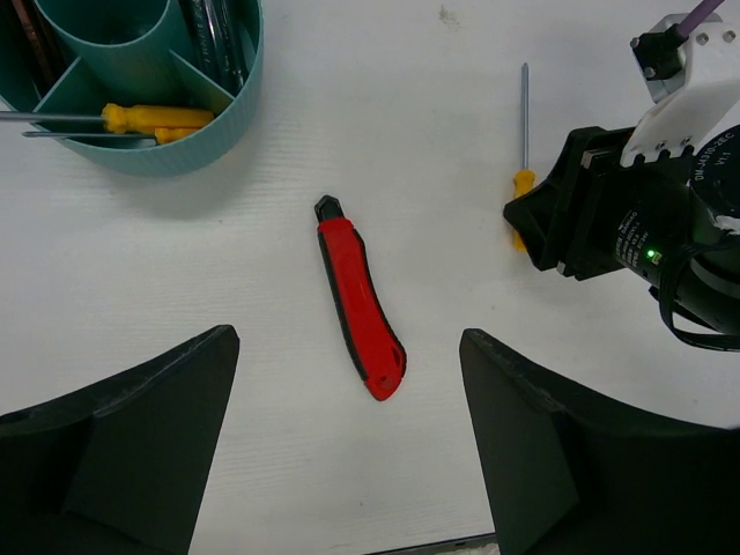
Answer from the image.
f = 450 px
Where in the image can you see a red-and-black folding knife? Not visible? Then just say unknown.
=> (360, 298)
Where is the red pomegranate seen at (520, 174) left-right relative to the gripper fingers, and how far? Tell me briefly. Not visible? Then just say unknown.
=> unknown
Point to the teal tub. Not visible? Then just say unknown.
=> (174, 145)
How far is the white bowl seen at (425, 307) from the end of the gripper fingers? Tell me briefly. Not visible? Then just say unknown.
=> unknown
